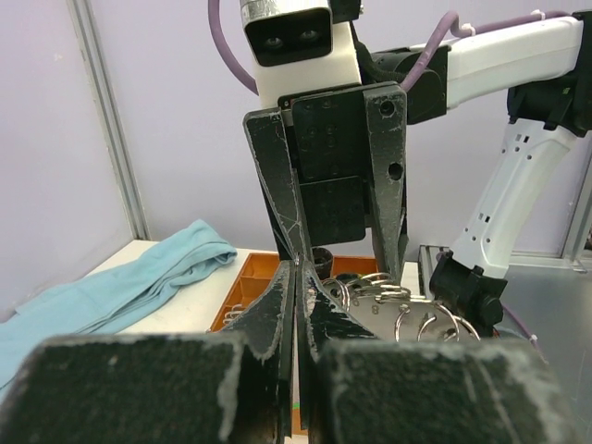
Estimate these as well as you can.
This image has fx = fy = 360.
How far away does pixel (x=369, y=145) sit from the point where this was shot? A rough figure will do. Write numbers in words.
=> one hundred ninety-three millimetres
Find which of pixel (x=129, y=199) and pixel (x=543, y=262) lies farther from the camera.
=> pixel (x=129, y=199)
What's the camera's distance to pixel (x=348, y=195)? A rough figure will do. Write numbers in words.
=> two hundred twenty-three millimetres
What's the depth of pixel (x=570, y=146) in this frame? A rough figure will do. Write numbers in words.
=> four hundred twelve millimetres
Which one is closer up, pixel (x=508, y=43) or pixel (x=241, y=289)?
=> pixel (x=508, y=43)
